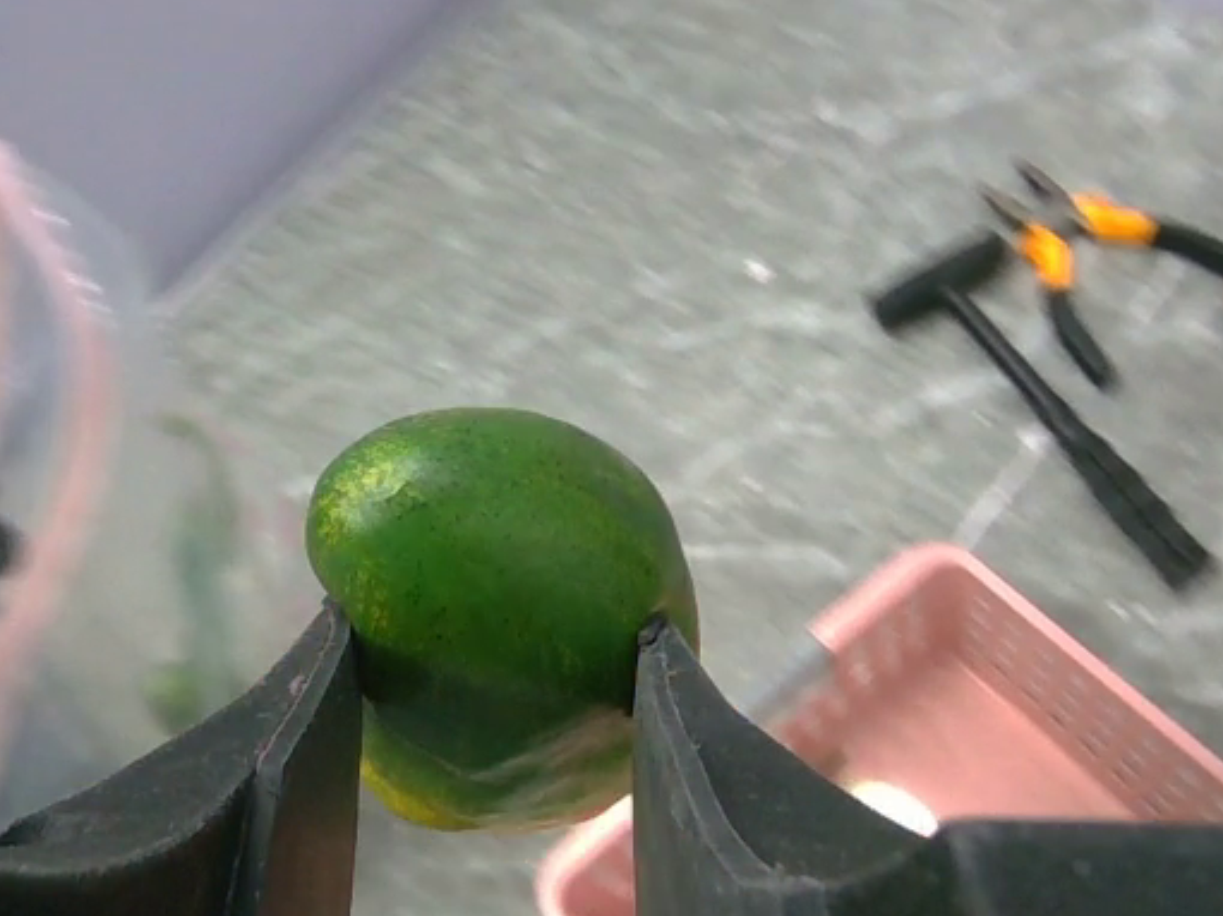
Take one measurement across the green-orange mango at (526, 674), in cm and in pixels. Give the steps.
True span ≈ 6.0 cm
Edge pixels: (460, 408), (563, 822)
Span in pixels = √((563 - 460)² + (822 - 408)²) = 427 px
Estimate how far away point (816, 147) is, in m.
0.618
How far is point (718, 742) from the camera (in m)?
0.096
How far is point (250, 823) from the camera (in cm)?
8.0
